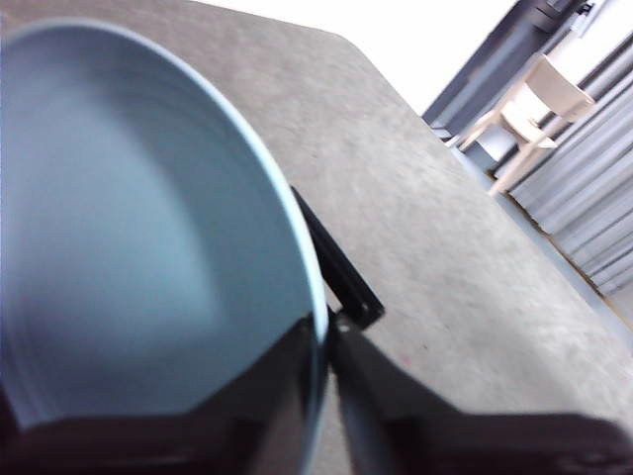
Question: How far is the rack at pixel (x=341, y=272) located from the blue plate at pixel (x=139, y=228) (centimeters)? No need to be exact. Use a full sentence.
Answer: The vector from the rack at pixel (x=341, y=272) to the blue plate at pixel (x=139, y=228) has a length of 18 centimetres.

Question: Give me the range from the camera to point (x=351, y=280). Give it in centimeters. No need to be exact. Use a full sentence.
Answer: The camera depth at point (x=351, y=280) is 32 centimetres.

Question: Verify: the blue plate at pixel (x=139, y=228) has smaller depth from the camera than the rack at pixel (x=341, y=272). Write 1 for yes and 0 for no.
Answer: 1

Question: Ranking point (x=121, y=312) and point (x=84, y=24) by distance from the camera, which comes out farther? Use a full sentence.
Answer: Comparing point (x=84, y=24) and point (x=121, y=312), the more distant object is point (x=121, y=312).

